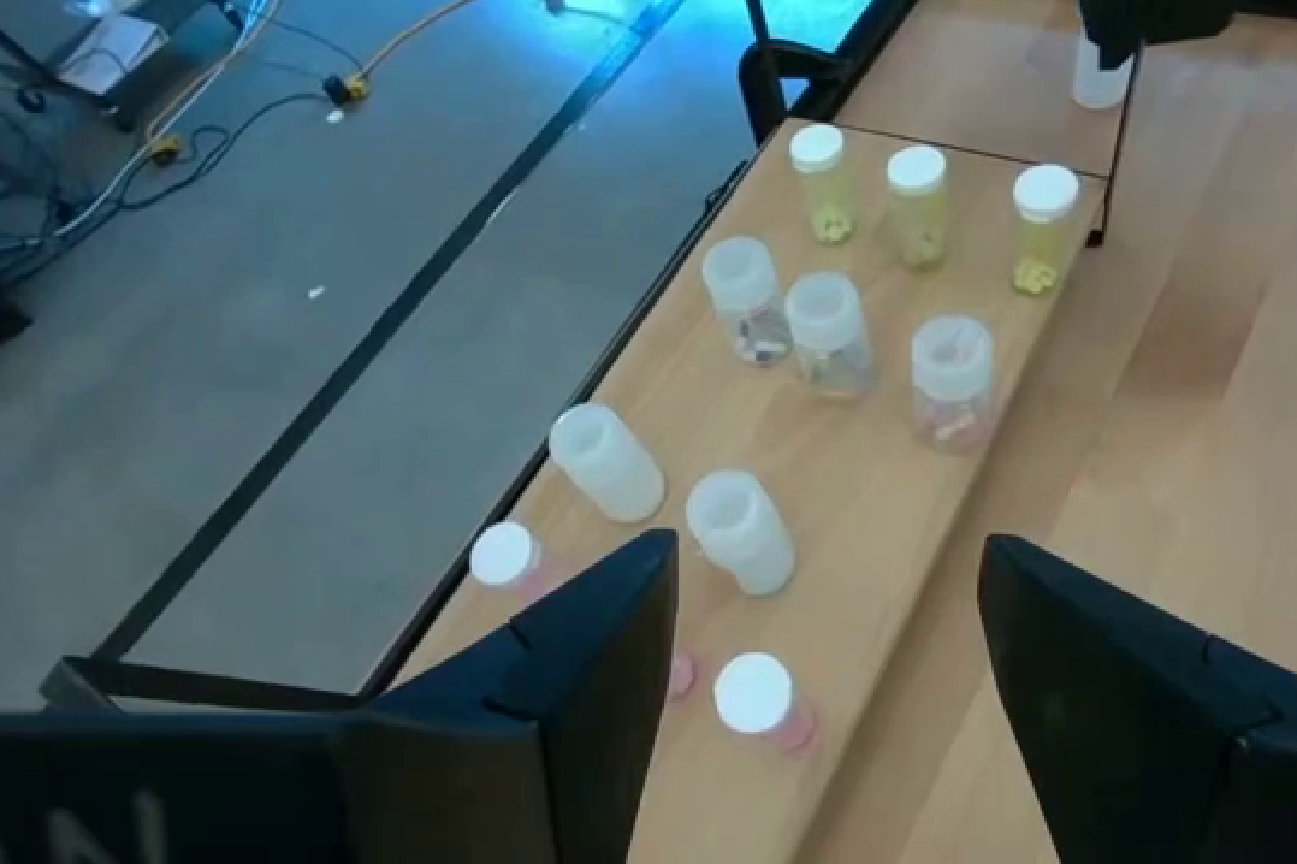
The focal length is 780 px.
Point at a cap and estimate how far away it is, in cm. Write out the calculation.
Pixel: (751, 687)
Edge pixels: (754, 653), (754, 732)
Size in pixels = 732 - 653 = 79 px
Actual size ≈ 2.6 cm
Distance from the camera = focal length * actual size / size in pixels = 780 * 2.6 / 79 = 25.7 cm
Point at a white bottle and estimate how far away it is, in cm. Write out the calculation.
Pixel: (602, 458)
Edge pixels: (579, 487), (637, 439)
Size in pixels = sqrt((637 - 579)^2 + (487 - 439)^2) = 75 px
Actual size ≈ 3.2 cm
Distance from the camera = focal length * actual size / size in pixels = 780 * 3.2 / 75 = 33.3 cm
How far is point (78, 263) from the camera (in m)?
2.295
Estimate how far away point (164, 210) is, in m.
2.323
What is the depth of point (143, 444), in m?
1.854
